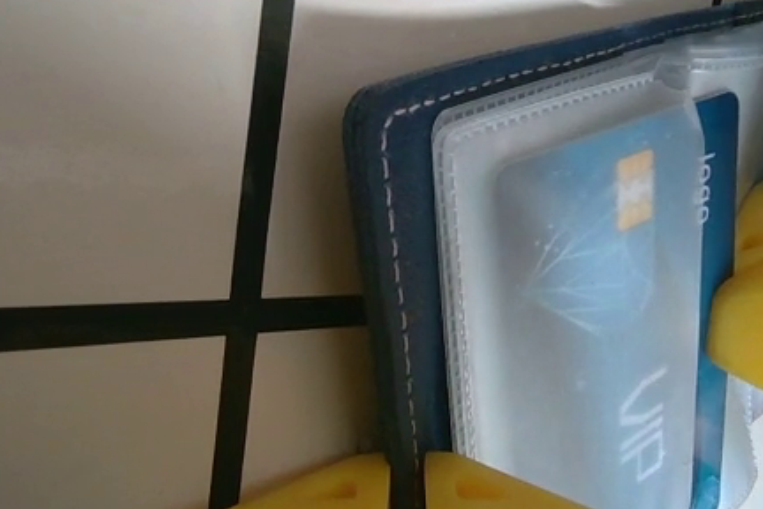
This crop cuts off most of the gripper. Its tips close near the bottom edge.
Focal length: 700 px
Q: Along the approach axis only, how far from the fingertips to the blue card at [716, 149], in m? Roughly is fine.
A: 0.05 meters.
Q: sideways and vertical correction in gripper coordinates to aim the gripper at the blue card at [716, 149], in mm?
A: 53 millimeters right, 32 millimeters up.
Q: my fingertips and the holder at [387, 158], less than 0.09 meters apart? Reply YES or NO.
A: YES.
